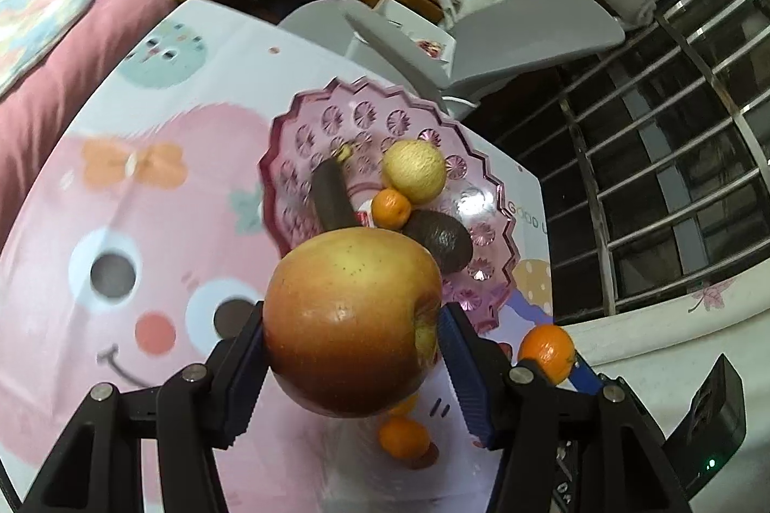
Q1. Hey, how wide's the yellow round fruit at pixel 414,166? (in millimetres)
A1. Somewhere near 65 millimetres.

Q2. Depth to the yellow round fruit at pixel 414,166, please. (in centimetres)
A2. It's 30.1 centimetres away.

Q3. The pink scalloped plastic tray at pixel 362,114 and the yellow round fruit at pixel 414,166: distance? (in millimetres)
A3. Looks like 85 millimetres.

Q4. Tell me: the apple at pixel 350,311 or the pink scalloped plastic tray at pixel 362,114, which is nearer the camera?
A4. That would be the apple.

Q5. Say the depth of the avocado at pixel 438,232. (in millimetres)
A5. 306 millimetres, roughly.

